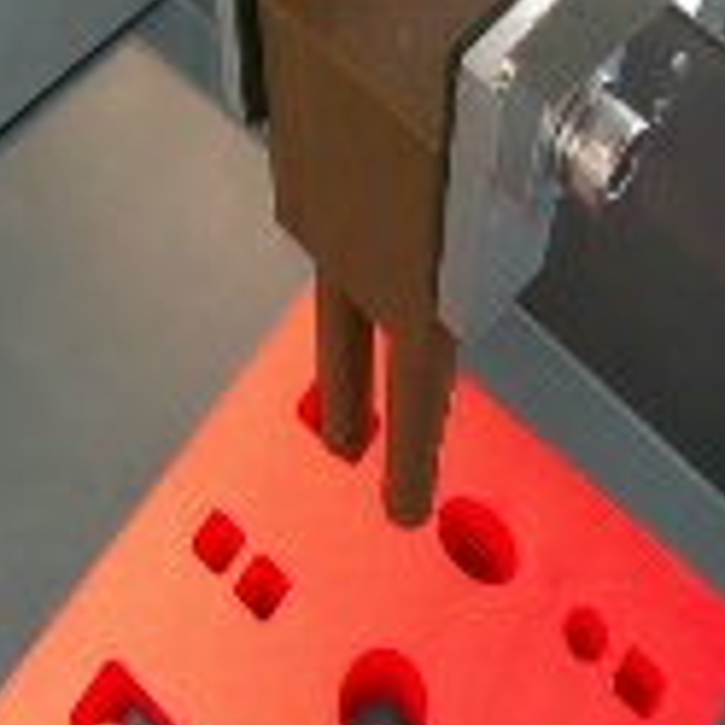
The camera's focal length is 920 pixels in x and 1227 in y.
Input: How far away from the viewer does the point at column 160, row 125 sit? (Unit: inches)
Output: 21.7
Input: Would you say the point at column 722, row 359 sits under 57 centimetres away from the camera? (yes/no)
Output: yes
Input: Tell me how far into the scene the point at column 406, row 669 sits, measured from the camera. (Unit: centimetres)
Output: 38.1
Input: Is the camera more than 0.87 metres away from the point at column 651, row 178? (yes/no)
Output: no
